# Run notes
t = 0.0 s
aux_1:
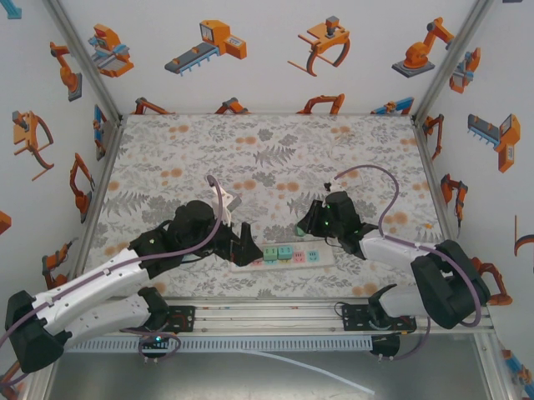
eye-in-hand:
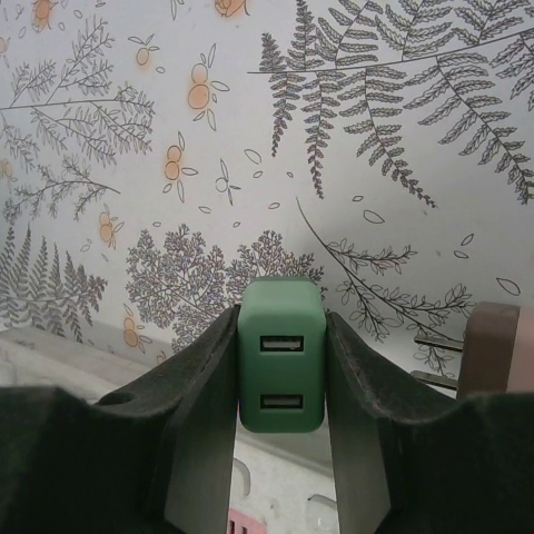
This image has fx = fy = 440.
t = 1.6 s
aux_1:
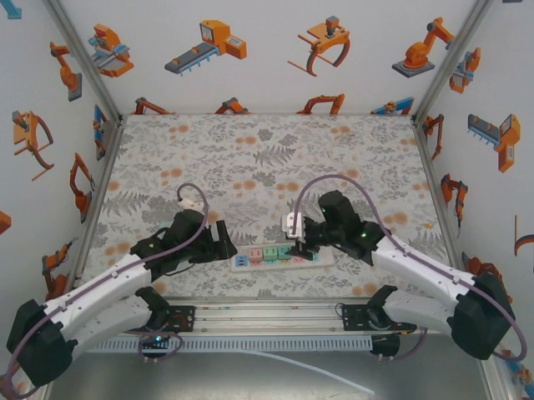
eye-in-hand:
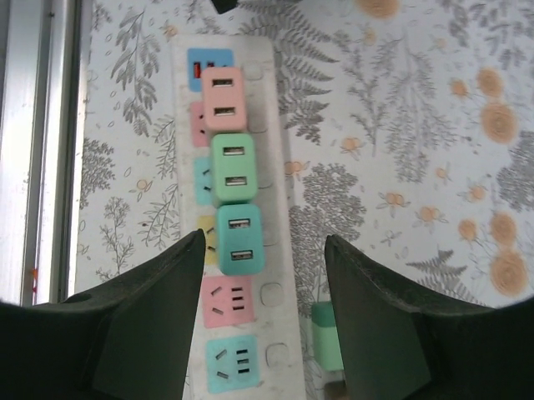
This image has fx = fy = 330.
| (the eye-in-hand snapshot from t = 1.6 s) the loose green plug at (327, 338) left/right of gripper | right |
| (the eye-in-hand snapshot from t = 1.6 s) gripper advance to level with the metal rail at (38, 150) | 4.0 inches |
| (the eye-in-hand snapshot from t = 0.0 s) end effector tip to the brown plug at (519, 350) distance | 2.8 inches |
